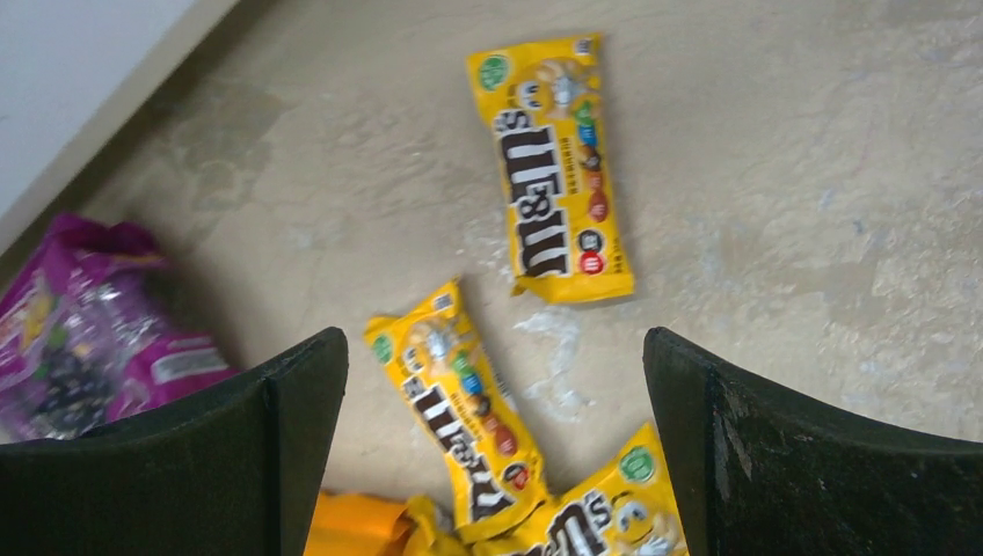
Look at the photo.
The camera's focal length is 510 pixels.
Q: What is the position of the yellow packet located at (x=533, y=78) relative to the gripper's fingertip point, as x, y, z in cm with camera axes x right, y down, z forward?
A: (1.6, -10.9, 7.8)
